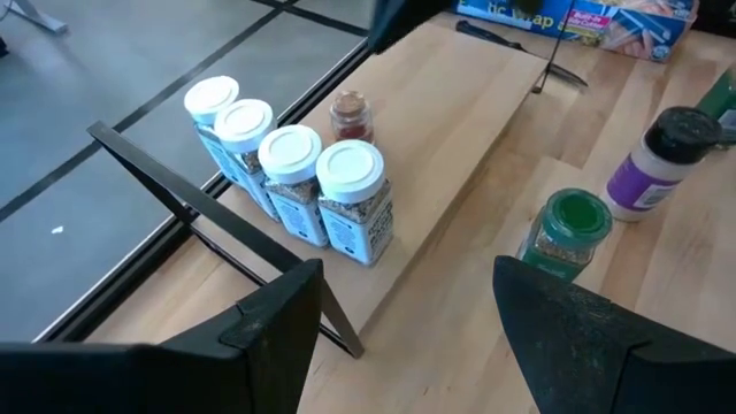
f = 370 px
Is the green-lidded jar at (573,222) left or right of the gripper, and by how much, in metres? right: 0.129 metres
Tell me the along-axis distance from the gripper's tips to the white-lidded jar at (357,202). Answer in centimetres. about 13.2 centimetres
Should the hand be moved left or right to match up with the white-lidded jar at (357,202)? left
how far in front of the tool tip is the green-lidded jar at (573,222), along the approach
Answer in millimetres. about 142 millimetres
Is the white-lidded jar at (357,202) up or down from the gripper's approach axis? down
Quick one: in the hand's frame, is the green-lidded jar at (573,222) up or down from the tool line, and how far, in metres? down: 0.040 metres
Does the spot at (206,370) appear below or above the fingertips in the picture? below
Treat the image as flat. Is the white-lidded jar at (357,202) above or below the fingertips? above
